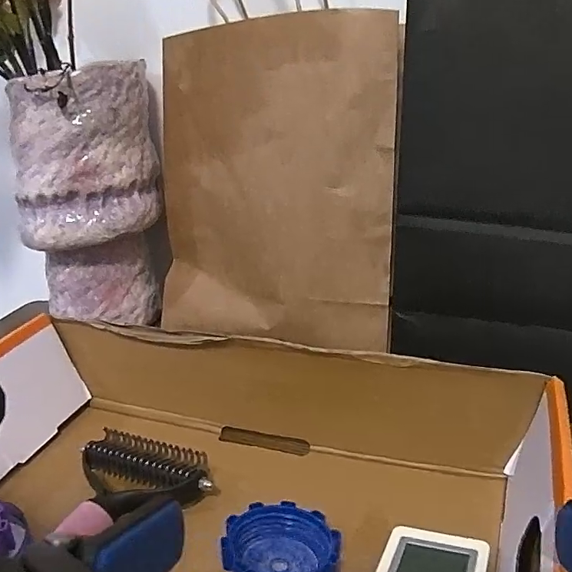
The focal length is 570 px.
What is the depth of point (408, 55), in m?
0.30
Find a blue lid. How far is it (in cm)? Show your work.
Location: (280, 552)
Edge pixels: (219, 553), (341, 553)
Apparent size = 341 - 219 = 122 px
Real size ≈ 5.4 cm
Distance = focal length × real size / apparent size = 570 × 5.4 / 122 = 25.2 cm
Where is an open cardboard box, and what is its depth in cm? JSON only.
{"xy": [309, 383], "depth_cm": 32.0}
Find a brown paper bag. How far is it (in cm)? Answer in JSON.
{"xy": [286, 176], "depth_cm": 39.0}
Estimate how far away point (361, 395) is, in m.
0.32
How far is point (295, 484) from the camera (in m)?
0.31
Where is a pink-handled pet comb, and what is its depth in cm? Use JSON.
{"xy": [140, 467], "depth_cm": 29.0}
